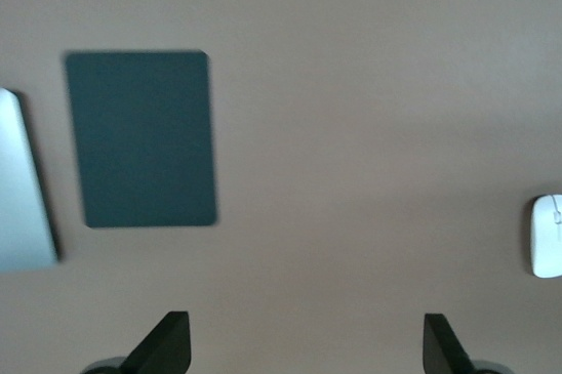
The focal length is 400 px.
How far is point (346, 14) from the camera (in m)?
0.453
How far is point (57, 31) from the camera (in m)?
0.437
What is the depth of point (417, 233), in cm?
51.1
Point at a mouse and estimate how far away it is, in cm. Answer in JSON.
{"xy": [555, 216], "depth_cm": 49.3}
